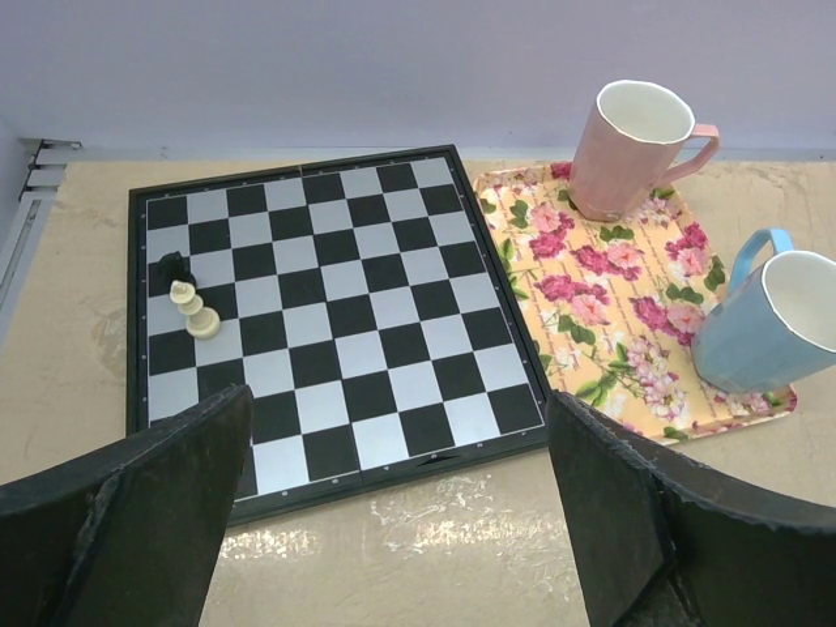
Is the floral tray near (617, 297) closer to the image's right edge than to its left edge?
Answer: yes
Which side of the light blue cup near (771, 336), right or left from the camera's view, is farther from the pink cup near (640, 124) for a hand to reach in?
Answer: right
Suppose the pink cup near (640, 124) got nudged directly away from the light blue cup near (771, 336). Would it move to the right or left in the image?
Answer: left
